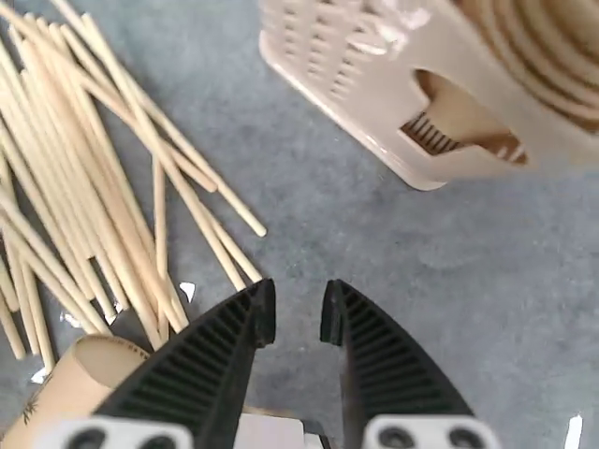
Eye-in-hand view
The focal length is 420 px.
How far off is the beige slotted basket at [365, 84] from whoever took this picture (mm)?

The beige slotted basket at [365, 84] sits about 184 millimetres away.

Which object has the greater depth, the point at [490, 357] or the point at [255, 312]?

Looks like the point at [490, 357].

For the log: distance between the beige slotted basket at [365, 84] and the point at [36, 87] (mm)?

Just about 194 millimetres.

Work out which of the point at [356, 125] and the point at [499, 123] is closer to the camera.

It looks like the point at [499, 123] is nearer.

